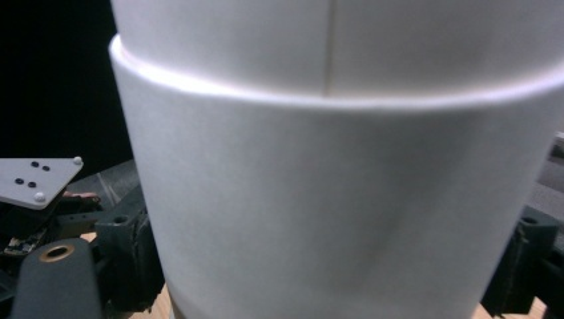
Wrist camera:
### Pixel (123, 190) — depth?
approx. 130.9 centimetres

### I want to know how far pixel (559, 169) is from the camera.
approx. 143.0 centimetres

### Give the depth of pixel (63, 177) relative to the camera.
approx. 21.9 centimetres

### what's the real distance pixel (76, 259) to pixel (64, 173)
approx. 20.3 centimetres

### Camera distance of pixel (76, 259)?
approx. 6.0 centimetres

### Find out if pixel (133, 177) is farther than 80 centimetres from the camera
yes

